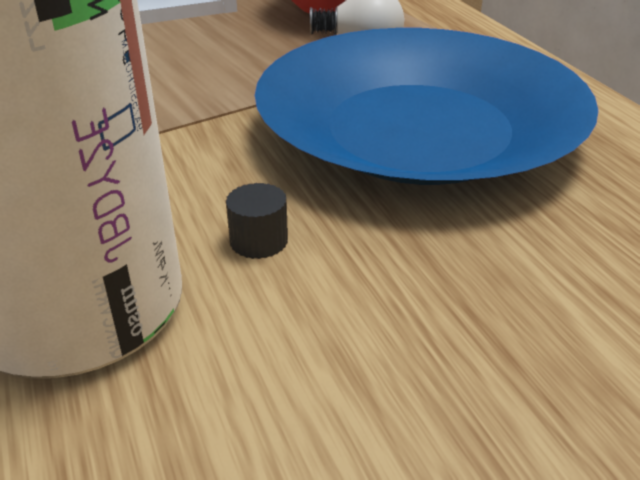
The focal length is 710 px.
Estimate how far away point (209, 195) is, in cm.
27.1
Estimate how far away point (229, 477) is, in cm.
17.3
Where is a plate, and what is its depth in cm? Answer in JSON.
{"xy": [426, 104], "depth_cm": 32.2}
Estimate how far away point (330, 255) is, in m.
0.242
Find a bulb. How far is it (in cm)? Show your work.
Location: (358, 16)
Edge pixels: (310, 21), (402, 10)
Apparent size = √((402 - 310)² + (21 - 10)²) = 93 px
Actual size ≈ 4.7 cm
Distance from the camera = focal length · actual size / apparent size = 710 · 4.7 / 93 = 35.9 cm
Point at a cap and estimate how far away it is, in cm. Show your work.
Location: (257, 220)
Edge pixels: (255, 183), (258, 258)
Apparent size = √((258 - 255)² + (258 - 183)²) = 75 px
Actual size ≈ 2.6 cm
Distance from the camera = focal length · actual size / apparent size = 710 · 2.6 / 75 = 24.6 cm
